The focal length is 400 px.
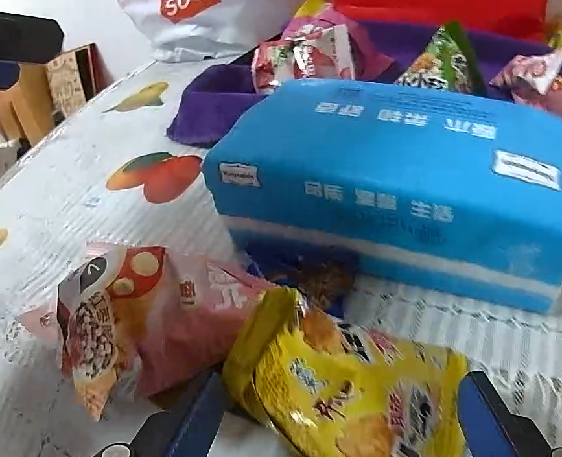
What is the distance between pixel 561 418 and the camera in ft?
0.350

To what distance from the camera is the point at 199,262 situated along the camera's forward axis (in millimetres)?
141

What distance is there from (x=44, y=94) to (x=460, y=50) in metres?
0.911

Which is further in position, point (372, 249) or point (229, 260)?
point (229, 260)

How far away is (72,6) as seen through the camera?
0.685 metres

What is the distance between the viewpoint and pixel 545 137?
0.447 ft

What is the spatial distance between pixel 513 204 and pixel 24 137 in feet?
3.750

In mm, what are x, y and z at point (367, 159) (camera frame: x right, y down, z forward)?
(31, -26, 143)

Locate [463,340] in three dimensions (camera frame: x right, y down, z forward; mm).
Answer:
(72, 44, 142)

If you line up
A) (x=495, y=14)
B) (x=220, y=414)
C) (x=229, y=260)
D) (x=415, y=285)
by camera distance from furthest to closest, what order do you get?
(x=495, y=14)
(x=229, y=260)
(x=415, y=285)
(x=220, y=414)

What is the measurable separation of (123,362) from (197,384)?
2.9cm

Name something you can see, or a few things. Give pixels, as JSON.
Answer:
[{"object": "crinkled yellow snack packet", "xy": [358, 409]}]

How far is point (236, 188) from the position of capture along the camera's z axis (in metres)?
0.166

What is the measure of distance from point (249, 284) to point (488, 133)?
109 millimetres

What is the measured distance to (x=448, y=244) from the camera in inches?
5.38

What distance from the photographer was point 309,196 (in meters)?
0.152

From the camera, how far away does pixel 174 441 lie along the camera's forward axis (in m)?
0.076

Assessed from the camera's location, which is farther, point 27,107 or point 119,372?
point 27,107
